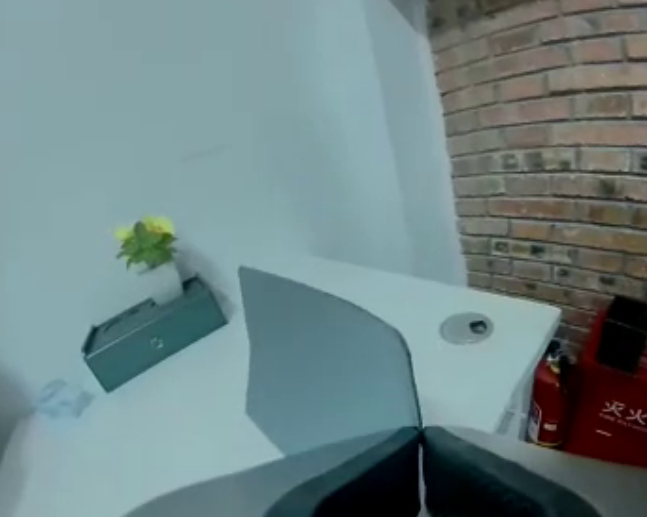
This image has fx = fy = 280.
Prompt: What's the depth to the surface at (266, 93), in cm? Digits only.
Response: 61.6

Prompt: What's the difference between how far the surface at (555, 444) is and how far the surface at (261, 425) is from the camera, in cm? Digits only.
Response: 26.4

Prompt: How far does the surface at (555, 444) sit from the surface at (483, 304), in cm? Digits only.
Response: 63.2

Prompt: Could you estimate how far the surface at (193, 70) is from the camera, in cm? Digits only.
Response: 53.7

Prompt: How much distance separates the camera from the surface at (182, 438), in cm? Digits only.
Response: 26.9

